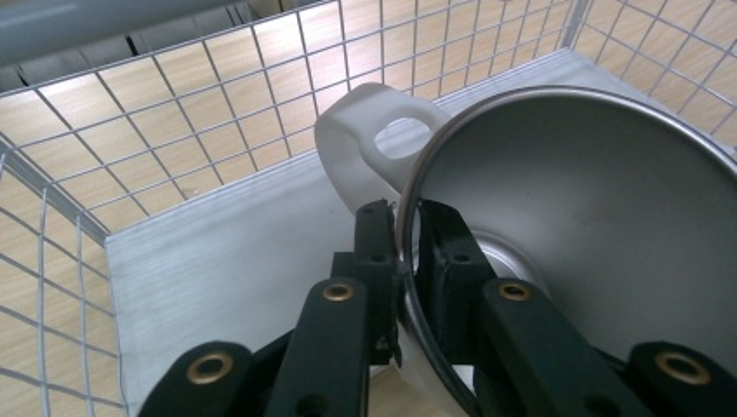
From this vantage point, how far off is the spot at pixel (400, 235)? Reply in plain English. The scene depth at the spot at pixel (400, 235) is 9.3 cm.
How far from the camera would you say the spot at pixel (40, 327) is? Reply in plain English. The z-distance from the camera to the spot at pixel (40, 327) is 15.1 cm.
What distance separates the spot at pixel (164, 127) from the spot at pixel (367, 39)? Reply in plain English. A straight line from the spot at pixel (164, 127) to the spot at pixel (367, 39) would be 20.9 cm long.
